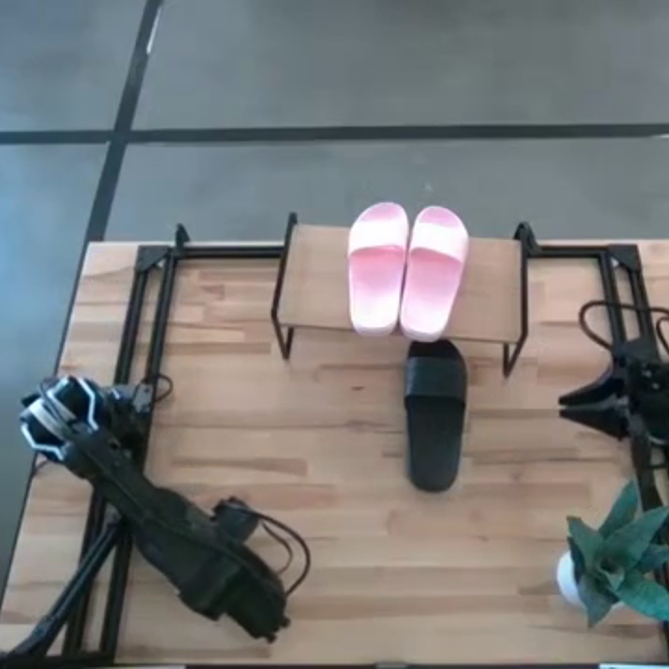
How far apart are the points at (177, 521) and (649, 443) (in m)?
0.52
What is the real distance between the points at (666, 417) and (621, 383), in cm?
6.8
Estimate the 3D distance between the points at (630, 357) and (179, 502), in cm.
60.0
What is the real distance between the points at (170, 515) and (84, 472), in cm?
9.8
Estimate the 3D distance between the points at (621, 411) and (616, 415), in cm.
1.6
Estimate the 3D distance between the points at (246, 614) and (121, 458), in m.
0.23
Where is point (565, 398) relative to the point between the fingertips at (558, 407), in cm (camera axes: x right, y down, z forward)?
1.1, -1.2, 0.3
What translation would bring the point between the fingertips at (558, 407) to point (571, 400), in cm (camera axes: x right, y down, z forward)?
1.8, -0.9, 0.3
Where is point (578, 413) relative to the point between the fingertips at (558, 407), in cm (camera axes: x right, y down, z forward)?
1.6, 0.3, -3.0
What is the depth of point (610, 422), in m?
0.73
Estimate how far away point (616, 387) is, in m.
0.76
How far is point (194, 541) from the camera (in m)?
0.62
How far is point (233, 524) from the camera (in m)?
0.78
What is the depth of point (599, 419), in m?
0.73
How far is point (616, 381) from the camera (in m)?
0.75
